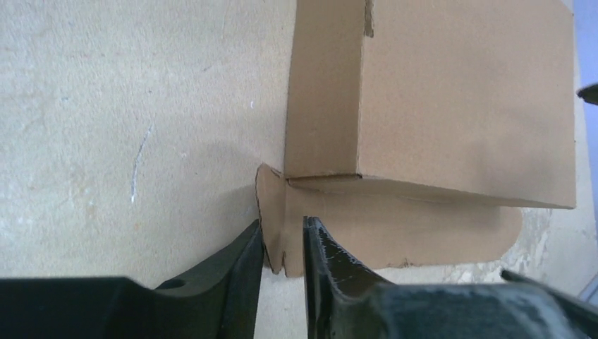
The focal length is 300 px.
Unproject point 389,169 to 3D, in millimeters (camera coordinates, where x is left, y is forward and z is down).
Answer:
(-38, 134, -1)

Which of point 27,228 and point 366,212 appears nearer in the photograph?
point 27,228

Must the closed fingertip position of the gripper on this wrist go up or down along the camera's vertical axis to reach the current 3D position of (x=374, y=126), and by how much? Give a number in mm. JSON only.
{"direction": "up", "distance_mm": 44}

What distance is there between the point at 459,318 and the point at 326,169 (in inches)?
4.36

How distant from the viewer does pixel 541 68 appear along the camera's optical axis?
22.8 cm

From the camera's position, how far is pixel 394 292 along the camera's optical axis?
0.032 m

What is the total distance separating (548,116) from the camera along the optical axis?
9.11 inches

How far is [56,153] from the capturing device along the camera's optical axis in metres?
0.121

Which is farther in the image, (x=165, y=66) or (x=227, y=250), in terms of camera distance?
(x=165, y=66)

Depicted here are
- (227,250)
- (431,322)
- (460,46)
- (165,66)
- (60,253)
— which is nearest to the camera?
(431,322)

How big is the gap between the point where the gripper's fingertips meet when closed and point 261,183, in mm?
30

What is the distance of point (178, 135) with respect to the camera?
0.147 meters

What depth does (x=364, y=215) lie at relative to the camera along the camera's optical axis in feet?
0.679

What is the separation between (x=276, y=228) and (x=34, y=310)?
0.140 metres

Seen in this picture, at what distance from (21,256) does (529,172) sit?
28.6 cm

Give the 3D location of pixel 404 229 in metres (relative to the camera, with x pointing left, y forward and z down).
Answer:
(-0.077, 0.230, 0.044)

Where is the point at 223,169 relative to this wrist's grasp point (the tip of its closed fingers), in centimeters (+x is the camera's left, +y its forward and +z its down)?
(3.4, 1.0, -2.6)

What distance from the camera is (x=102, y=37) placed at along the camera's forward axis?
0.131m

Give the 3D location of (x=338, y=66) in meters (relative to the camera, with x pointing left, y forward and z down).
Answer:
(-0.016, 0.142, -0.049)

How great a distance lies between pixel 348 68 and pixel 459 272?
9.03 inches

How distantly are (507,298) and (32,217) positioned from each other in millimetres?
153

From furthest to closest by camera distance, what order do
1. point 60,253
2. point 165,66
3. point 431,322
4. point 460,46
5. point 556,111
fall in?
point 556,111 > point 460,46 > point 165,66 > point 60,253 > point 431,322

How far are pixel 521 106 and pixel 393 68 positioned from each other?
13.1cm

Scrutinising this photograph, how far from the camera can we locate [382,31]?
5.36 inches

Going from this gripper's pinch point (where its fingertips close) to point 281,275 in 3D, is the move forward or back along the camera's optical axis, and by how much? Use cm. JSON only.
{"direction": "forward", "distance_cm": 2.6}

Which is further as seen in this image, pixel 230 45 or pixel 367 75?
pixel 230 45

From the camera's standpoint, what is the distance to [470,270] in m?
0.283
